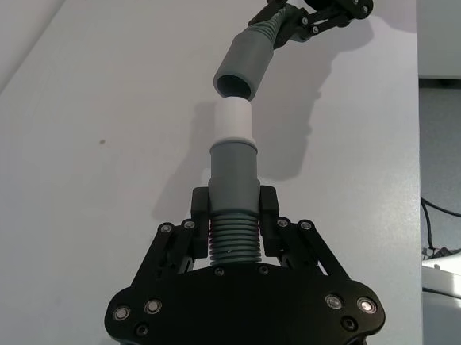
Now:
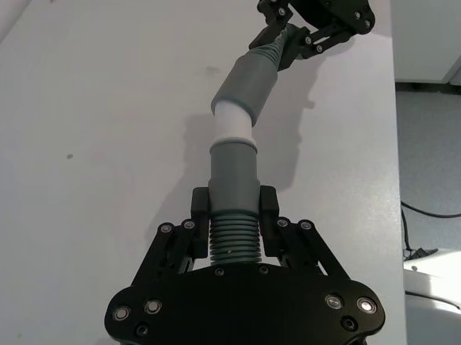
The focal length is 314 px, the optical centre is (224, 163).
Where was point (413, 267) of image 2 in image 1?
[436, 266]
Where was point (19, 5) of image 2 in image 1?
[56, 2]
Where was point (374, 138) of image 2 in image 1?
[395, 128]
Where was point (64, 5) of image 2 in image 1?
[97, 2]
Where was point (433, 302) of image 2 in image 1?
[457, 301]
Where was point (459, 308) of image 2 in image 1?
out of view
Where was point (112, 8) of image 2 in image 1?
[141, 3]
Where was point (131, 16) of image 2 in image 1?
[159, 11]
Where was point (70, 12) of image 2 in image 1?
[102, 8]
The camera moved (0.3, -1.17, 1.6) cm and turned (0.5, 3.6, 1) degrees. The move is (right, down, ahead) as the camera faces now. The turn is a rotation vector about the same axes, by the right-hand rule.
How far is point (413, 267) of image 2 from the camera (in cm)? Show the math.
In image 1: (436, 266)
Lens distortion: small
Corrected for the turn = (436, 266) rotated by (-0.5, -3.6, -1) degrees = (411, 262)
Shift in y = 262 − 267 = -5 px, too small to triangulate
Depth by eye ≈ 86.4 cm
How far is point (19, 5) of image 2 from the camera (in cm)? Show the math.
In image 1: (56, 2)
Lens distortion: small
Corrected for the turn = (56, 2) rotated by (-0.5, -3.6, -1) degrees = (28, 3)
Shift in x = 28 − 19 = 9 px, too small to triangulate
Depth by eye ≈ 46.1 cm
